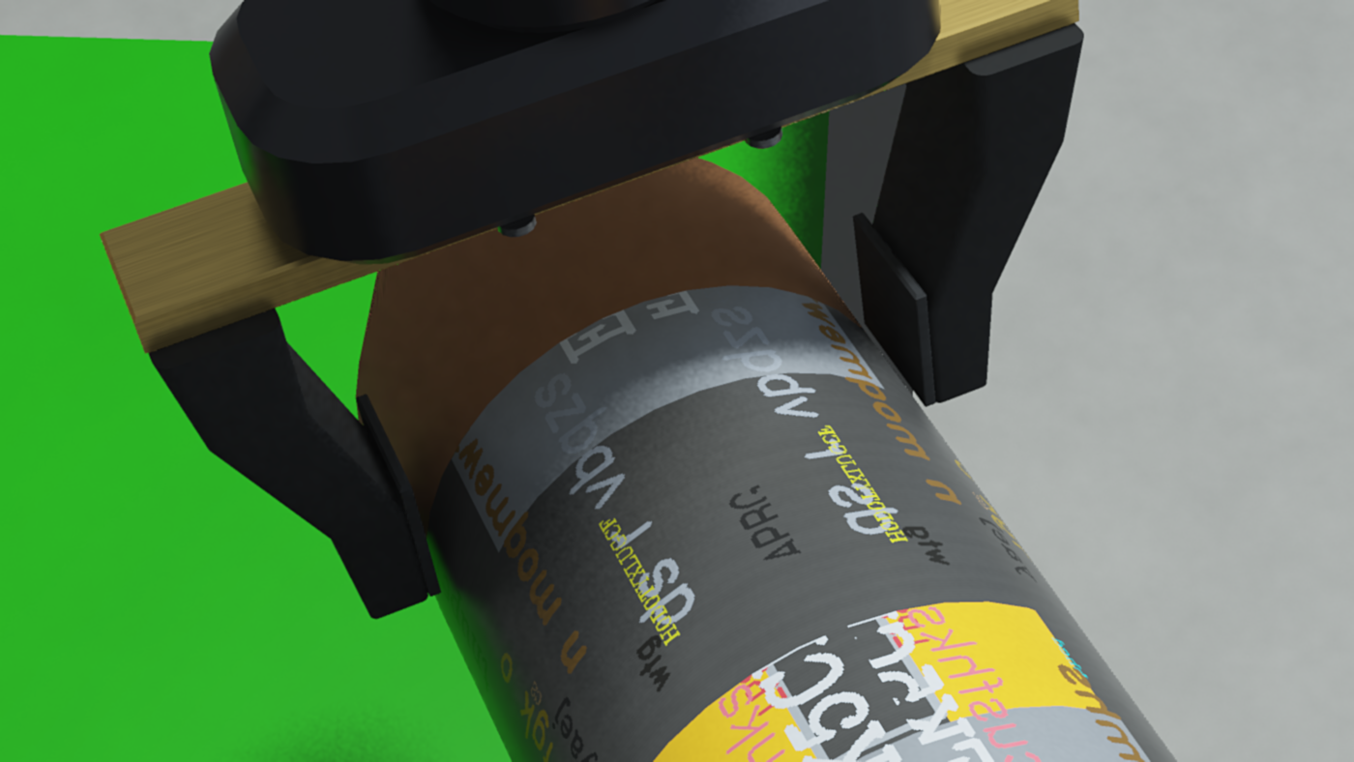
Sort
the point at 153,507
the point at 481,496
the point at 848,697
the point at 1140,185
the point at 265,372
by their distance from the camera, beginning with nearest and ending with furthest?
the point at 848,697 → the point at 265,372 → the point at 481,496 → the point at 153,507 → the point at 1140,185

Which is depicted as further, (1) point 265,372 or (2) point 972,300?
(2) point 972,300

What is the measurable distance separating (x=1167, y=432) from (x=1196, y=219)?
195mm

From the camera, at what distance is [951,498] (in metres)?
0.35

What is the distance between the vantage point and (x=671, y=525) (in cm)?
33.9

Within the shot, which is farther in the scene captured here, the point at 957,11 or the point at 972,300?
the point at 972,300

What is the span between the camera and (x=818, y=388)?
35.8cm

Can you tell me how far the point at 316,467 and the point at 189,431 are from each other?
1.448ft

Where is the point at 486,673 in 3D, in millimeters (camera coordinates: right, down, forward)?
(-26, 40, 363)

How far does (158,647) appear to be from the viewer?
0.74m

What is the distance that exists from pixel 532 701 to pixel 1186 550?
4.891ft

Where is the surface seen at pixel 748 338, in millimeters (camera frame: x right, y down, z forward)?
(10, -6, 364)

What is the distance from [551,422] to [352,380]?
17.18 inches

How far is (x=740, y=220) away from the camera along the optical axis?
1.288 ft

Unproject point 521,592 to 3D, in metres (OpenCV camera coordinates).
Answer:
(-0.021, 0.028, 0.353)

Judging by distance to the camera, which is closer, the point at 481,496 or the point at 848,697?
the point at 848,697

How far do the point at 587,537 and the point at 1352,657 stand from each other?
58.09 inches

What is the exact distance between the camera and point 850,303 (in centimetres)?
55.2

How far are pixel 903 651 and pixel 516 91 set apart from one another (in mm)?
82

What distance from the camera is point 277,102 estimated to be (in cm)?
31.5

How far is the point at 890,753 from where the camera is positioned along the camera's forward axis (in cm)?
30.6

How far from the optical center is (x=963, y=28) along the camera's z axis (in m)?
0.35

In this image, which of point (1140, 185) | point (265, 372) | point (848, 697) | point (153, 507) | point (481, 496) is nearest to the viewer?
point (848, 697)
